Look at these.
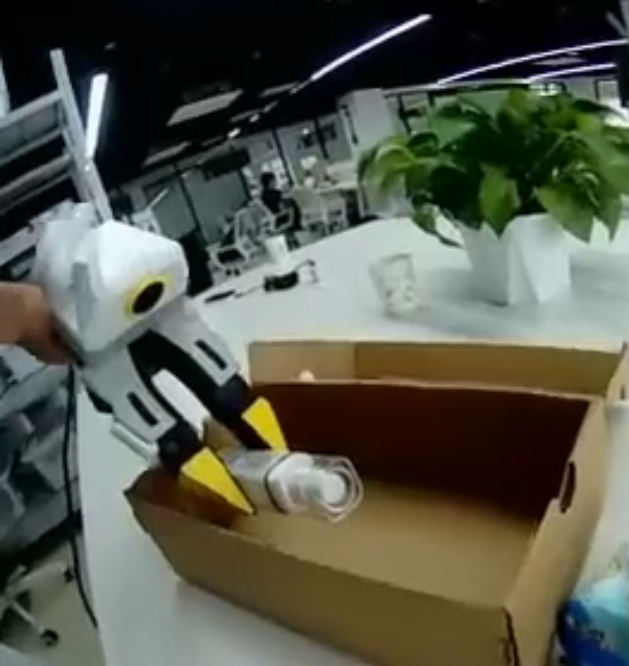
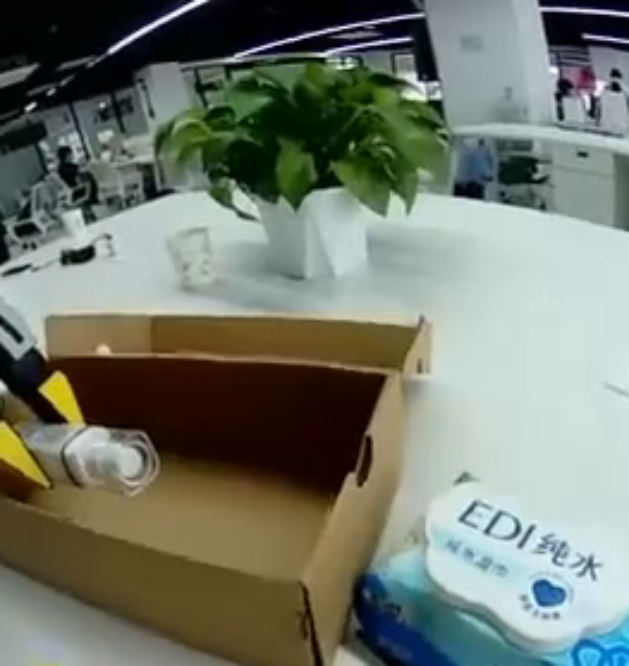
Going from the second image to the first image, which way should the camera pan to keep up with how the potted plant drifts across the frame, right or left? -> right
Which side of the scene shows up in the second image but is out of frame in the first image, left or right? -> right
